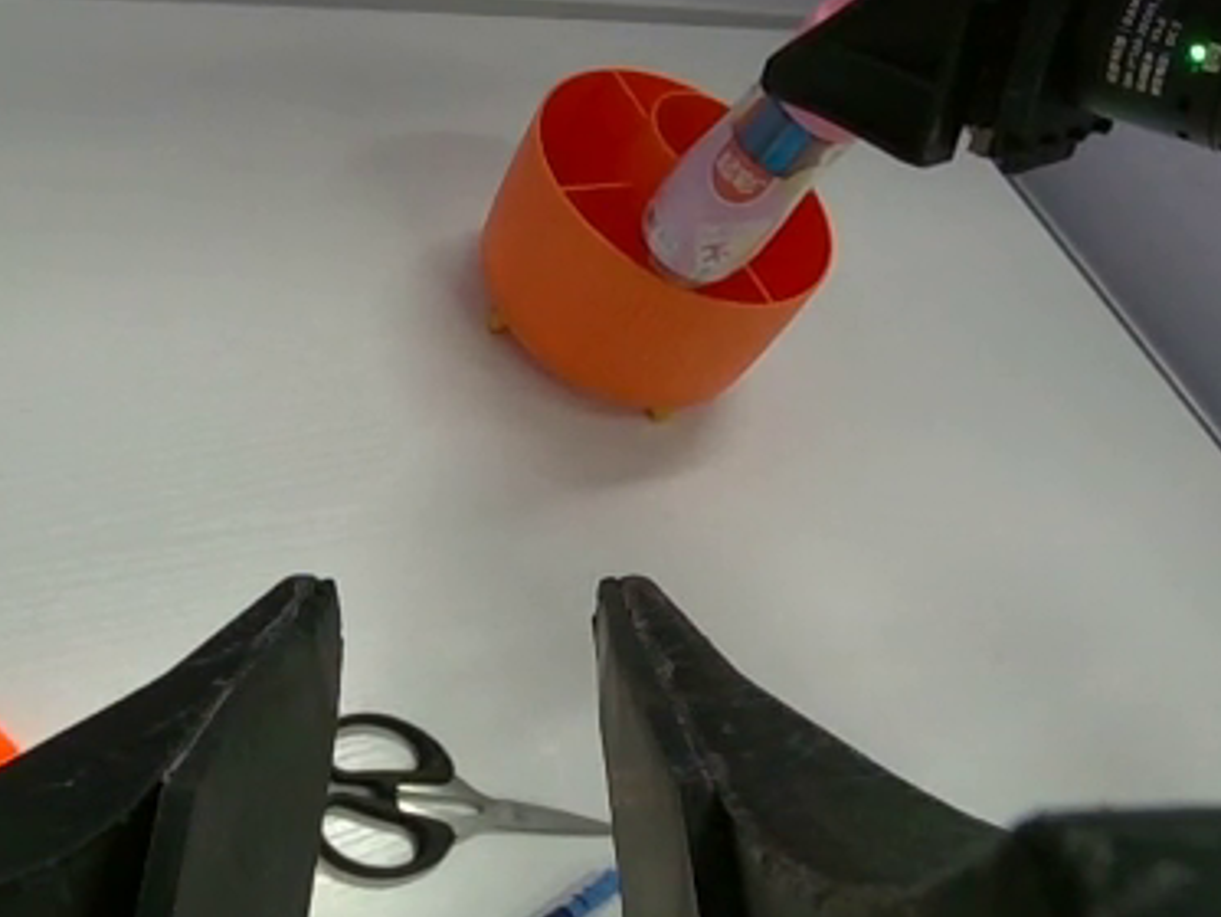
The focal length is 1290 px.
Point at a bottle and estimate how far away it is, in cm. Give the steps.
Location: (734, 191)
Endpoints: (692, 148), (780, 222)
Span in the image = sqrt((780 - 692)**2 + (222 - 148)**2) = 115 px
Real span ~ 4.4 cm
Distance = focal length * real span / span in the image = 1290 * 4.4 / 115 = 49.4 cm
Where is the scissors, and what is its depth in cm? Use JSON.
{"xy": [368, 797], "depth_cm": 44.1}
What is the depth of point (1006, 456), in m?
0.702
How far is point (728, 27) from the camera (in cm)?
86.6
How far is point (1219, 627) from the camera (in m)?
0.687
